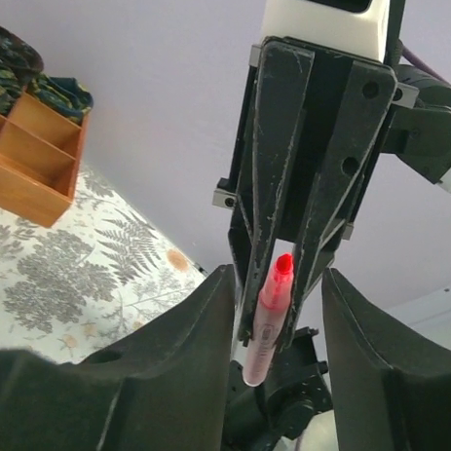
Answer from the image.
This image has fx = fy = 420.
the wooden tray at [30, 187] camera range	18 in
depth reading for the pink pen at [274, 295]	5 in
